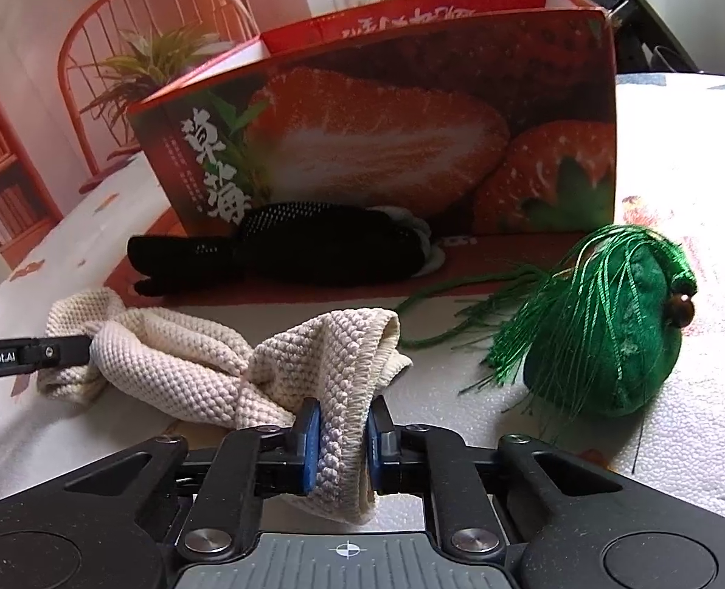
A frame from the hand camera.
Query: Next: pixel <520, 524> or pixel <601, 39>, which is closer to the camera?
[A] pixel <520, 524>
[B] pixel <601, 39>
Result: A
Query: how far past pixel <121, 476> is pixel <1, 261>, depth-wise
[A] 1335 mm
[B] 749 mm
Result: B
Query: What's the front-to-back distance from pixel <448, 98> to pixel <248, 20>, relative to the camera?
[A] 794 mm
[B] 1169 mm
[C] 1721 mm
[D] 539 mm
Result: D
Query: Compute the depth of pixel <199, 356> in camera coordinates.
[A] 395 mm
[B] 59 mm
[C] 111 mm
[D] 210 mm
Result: D
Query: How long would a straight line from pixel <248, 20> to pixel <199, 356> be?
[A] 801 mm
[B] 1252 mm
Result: A
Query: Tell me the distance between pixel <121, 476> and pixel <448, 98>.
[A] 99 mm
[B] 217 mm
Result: B
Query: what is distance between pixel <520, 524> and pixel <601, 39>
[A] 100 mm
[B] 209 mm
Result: B
